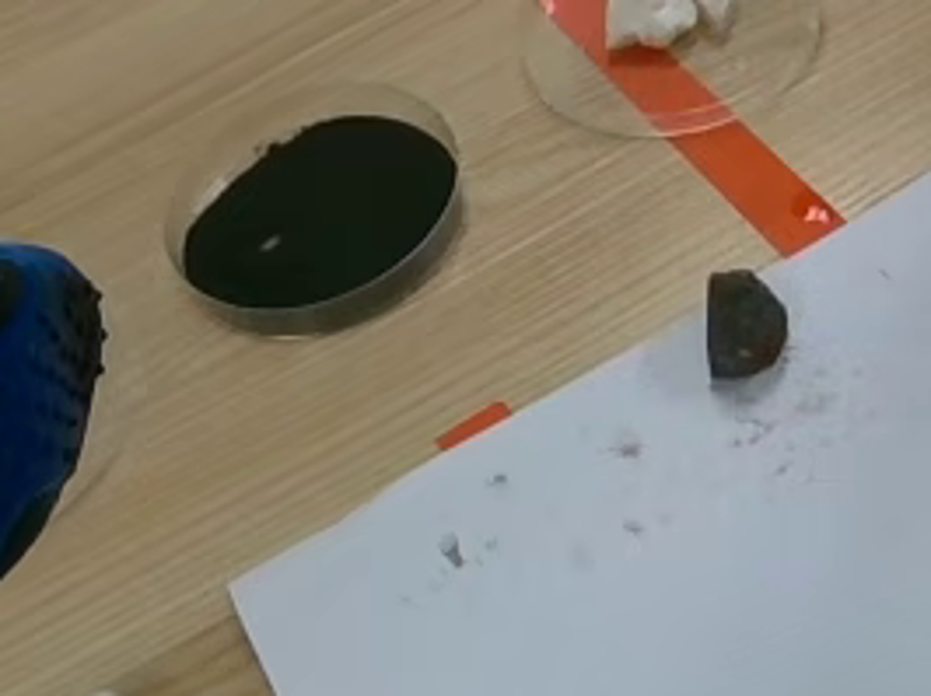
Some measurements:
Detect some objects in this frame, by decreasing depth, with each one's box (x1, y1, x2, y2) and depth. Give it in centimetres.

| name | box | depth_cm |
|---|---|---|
| petri dish | [164, 87, 462, 336] | 39.4 |
| black powder | [182, 115, 455, 308] | 39.4 |
| dark rock | [707, 269, 788, 381] | 32.0 |

